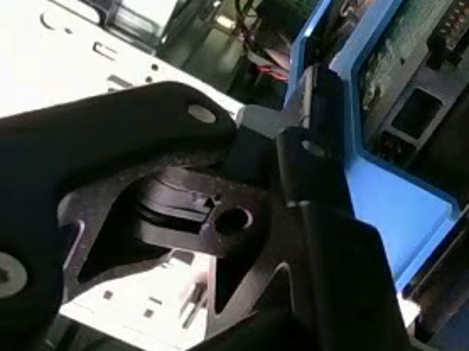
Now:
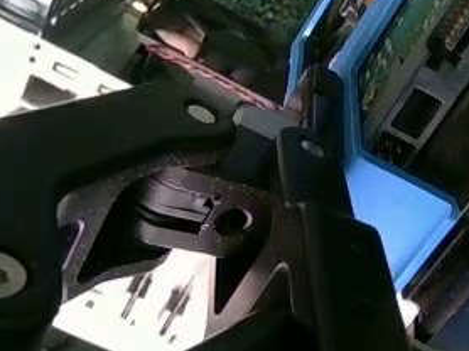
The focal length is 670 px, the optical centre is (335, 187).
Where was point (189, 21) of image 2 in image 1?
[281, 37]
